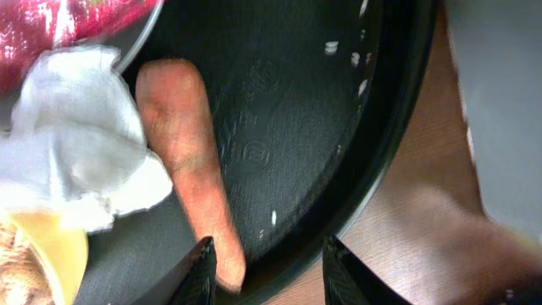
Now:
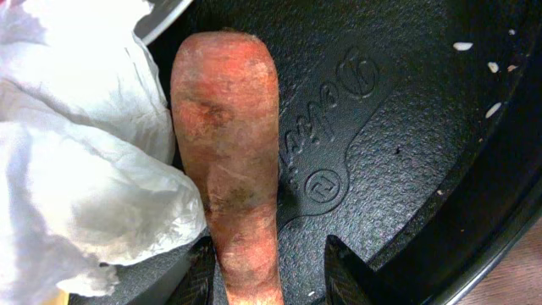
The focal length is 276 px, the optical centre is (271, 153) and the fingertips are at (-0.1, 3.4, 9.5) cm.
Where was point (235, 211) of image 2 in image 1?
[188, 169]
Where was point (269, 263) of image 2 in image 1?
[219, 205]
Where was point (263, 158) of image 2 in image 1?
[200, 133]
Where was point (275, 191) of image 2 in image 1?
[214, 155]
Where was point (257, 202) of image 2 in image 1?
[201, 162]
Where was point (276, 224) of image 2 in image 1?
[223, 178]
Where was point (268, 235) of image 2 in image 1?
[215, 185]
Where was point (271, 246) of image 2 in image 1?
[219, 192]
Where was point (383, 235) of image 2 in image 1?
[305, 181]
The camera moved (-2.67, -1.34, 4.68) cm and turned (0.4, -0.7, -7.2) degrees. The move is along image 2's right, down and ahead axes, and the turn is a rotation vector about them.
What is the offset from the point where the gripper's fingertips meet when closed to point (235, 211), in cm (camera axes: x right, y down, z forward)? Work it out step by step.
In image 1: (188, 169)
Lens distortion: small
With the camera's turn undone = (188, 169) rotated by (-0.4, 0.7, 7.2) degrees = (190, 161)
Parallax in y = 161 - 211 = -50 px
Pixels from centre = 161 - 153 = 8 px
Depth = (focal length × move down - pixels from centre × move ahead) / parallax = (276 × (-1.34) - 8 × 4.68) / (-50) = (-369.84 - 37.44) / (-50) = -407.28 / (-50) = 8.1 cm
Right of the camera = (x - centre x) × depth / focal length = (235 - 271) × 8.1 / 276 = -1.1 cm
Down from the camera = (y - centre y) × depth / focal length = (211 - 153) × 8.1 / 276 = 1.7 cm
From the fingertips = (right, down, depth) - fingertips = (-1.1, 1.7, 8.1) - (-0.1, 3.4, 9.5) = (-1.0, -1.7, -1.4) cm
Would the fingertips close on that exact spot? no
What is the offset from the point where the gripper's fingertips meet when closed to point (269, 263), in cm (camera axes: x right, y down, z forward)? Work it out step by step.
In image 1: (219, 205)
Lens distortion: small
With the camera's turn undone = (219, 205) rotated by (-0.4, 0.7, 7.2) degrees = (216, 200)
Parallax in y = 200 - 263 = -63 px
Pixels from centre = 200 - 153 = 47 px
Depth = (focal length × move down - pixels from centre × move ahead) / parallax = (276 × (-1.34) - 47 × 4.68) / (-63) = (-369.84 - 219.96) / (-63) = -589.8 / (-63) = 9.4 cm
Right of the camera = (x - centre x) × depth / focal length = (269 - 271) × 9.4 / 276 = -0.1 cm
Down from the camera = (y - centre y) × depth / focal length = (263 - 153) × 9.4 / 276 = 3.7 cm
From the fingertips = (right, down, depth) - fingertips = (-0.1, 3.7, 9.4) - (-0.1, 3.4, 9.5) = (0.0, 0.3, -0.1) cm
Would the fingertips close on that exact spot? yes
